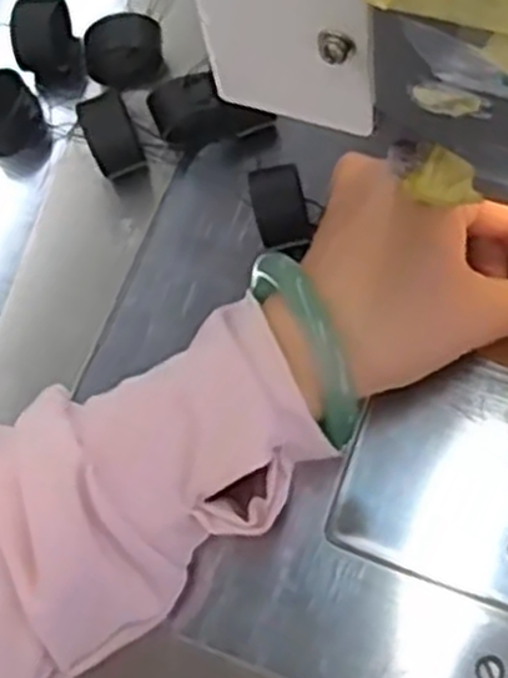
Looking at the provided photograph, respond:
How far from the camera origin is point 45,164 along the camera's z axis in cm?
38.3

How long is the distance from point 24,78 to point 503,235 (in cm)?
21.2

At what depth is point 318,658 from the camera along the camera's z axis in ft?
1.000

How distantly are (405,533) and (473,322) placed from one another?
3.06 inches

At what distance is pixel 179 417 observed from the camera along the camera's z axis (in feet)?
0.911

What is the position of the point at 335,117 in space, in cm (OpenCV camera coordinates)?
(2.0, -5.6, 22.7)

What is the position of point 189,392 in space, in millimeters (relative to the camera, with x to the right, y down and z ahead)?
(-20, 16, 279)

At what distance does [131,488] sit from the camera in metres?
0.273

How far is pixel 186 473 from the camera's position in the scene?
0.901ft

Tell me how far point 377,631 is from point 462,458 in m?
0.065

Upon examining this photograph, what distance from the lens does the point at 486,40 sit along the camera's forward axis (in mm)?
166

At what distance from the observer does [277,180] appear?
1.113ft

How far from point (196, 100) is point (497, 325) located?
0.148m

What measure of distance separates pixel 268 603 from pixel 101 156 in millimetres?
180

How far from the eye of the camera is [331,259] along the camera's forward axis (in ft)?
0.949

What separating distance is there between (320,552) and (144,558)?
0.216 feet

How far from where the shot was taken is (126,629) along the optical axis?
297mm

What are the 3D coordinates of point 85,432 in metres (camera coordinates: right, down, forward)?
(-0.050, 0.028, 0.276)

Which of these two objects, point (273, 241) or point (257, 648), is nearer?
point (257, 648)
